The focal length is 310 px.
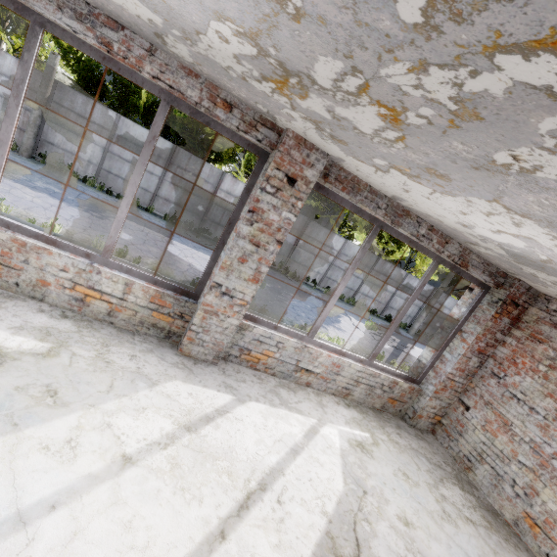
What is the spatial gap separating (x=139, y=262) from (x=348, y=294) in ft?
51.8

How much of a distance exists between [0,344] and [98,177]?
15980mm

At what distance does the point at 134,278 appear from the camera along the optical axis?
403 centimetres

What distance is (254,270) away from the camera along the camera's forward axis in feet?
13.4

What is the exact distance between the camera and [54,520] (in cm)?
193

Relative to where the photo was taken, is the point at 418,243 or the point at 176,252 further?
the point at 176,252

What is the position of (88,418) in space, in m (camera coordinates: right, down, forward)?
(-1.69, 1.24, 2.70)

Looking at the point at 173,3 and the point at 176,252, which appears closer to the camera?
the point at 173,3

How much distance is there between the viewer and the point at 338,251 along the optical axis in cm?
2076

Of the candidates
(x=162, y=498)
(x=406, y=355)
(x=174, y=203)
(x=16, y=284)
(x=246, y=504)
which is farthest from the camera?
(x=174, y=203)

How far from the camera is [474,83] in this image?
1.33 m

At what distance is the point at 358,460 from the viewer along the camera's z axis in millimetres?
4145

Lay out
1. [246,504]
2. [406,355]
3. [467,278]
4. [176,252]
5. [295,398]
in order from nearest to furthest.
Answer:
[246,504], [295,398], [467,278], [176,252], [406,355]

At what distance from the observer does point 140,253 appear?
34.5 ft

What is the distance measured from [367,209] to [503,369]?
3.78m

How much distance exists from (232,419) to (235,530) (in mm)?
1223

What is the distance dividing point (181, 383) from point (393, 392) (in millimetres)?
3934

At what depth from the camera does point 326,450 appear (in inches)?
157

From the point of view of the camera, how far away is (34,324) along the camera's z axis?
11.1ft

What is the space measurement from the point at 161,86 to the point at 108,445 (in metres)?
3.60

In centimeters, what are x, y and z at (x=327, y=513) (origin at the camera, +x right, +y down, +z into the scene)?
(48, 234, 310)

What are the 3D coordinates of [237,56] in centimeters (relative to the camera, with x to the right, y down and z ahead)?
(-31, -165, 235)

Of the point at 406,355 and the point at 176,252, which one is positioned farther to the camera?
the point at 406,355
